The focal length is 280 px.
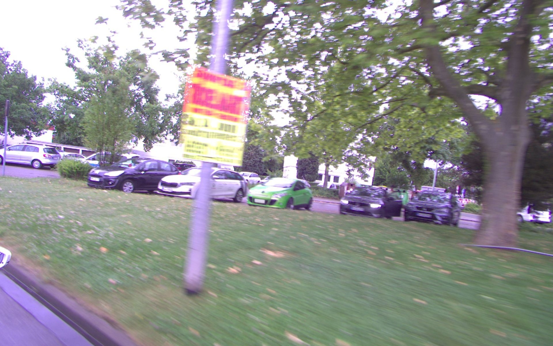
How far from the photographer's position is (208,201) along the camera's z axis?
2847mm

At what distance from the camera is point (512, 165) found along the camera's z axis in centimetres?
585

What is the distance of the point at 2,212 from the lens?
5.24 m

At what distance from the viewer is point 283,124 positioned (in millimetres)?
10151

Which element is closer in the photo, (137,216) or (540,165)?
(137,216)

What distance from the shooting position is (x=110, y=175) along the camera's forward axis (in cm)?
1061

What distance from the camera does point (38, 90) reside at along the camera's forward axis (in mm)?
26578

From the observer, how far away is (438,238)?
6.53m

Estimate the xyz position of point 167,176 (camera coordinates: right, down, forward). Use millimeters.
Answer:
(-4372, -153, 11301)

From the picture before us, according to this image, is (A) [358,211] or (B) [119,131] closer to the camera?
(A) [358,211]

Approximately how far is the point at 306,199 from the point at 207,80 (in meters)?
10.6

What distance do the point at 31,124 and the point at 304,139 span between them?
27.7 metres

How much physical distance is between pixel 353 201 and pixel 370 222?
3362 millimetres

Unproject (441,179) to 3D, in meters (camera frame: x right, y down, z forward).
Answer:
(32.98, -0.31, 57.30)

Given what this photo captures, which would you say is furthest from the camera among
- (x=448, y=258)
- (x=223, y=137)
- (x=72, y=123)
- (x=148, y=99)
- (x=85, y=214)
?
(x=148, y=99)

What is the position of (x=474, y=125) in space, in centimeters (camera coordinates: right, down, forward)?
(417, -113, 602)

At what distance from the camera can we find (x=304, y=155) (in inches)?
466

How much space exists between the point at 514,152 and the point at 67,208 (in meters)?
9.48

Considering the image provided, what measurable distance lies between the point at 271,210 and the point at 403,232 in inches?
160

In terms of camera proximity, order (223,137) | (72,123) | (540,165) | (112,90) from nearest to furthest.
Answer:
(223,137)
(540,165)
(112,90)
(72,123)

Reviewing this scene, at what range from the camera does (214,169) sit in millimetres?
2883

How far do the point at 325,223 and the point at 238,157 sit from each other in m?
4.11

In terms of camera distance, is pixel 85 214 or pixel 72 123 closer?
pixel 85 214
